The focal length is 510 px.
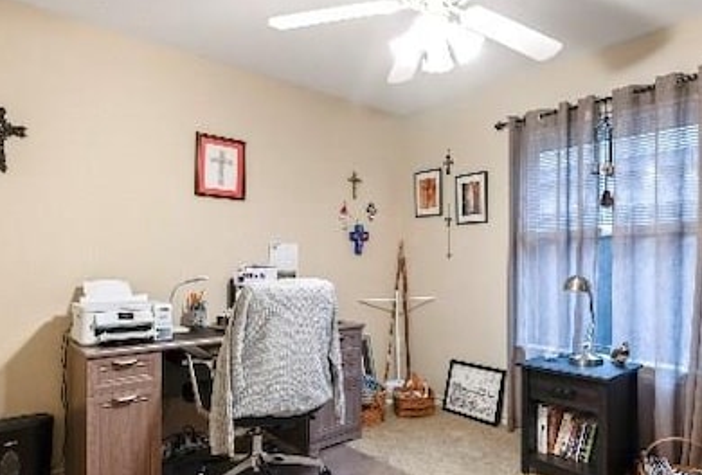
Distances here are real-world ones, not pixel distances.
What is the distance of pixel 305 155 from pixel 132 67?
3.82 feet

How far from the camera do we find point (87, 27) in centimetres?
299

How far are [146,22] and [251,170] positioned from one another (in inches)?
39.5

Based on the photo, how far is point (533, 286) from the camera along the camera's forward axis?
3.12m

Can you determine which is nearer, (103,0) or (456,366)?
(103,0)

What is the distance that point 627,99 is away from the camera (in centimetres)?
262

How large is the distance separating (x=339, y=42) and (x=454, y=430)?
2508 mm

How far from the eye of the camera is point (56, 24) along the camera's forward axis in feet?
9.56

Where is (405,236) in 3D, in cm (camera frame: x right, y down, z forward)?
(48, 0, 420)

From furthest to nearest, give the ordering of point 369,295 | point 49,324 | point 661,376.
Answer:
point 369,295
point 49,324
point 661,376

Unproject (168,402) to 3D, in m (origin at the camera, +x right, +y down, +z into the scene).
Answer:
(-1.02, 0.96, 3.08)

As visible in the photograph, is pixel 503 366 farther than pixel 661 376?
Yes

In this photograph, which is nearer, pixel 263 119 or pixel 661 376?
pixel 661 376

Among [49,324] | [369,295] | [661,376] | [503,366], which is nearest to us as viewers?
[661,376]

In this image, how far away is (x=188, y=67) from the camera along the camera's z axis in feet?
10.8

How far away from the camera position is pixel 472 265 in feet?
11.9

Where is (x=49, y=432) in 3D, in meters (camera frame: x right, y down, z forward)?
(-1.42, 0.95, 2.65)

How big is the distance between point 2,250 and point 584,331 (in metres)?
3.05

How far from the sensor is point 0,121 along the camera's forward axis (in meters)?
2.76

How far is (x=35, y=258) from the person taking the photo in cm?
282

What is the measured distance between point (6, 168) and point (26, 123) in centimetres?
25

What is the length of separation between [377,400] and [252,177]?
1744 millimetres

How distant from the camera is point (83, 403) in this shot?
2.37 m
